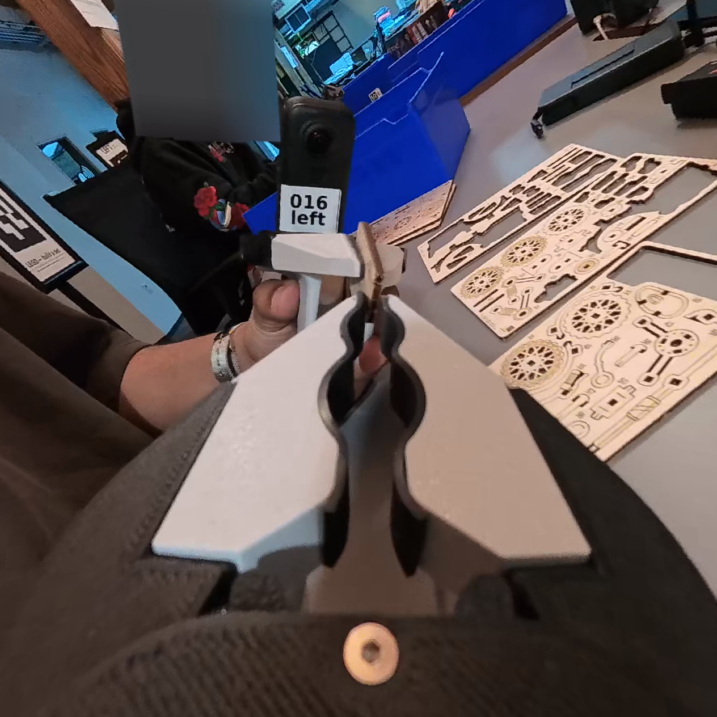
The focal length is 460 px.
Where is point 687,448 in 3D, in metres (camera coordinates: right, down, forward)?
(0.121, 0.032, 0.165)

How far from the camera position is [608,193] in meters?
0.31

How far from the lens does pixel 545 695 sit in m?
0.05

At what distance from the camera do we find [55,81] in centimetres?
479.6

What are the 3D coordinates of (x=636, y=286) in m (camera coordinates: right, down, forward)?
(0.146, -0.038, 0.231)

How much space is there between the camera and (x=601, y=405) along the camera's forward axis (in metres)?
0.20

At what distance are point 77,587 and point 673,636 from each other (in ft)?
0.25

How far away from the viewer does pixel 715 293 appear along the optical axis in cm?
20.1

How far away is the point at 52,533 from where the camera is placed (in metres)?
0.27

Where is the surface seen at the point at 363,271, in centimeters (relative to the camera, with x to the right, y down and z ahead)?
(0.2, -3.1, 16.0)

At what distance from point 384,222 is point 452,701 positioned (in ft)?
1.79

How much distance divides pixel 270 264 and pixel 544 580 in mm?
178

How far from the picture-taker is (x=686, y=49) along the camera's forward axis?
395mm

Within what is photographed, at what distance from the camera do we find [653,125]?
0.34 metres

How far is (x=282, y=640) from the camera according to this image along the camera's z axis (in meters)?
0.05

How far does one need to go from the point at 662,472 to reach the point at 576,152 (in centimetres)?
31.8

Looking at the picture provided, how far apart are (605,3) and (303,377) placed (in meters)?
0.75
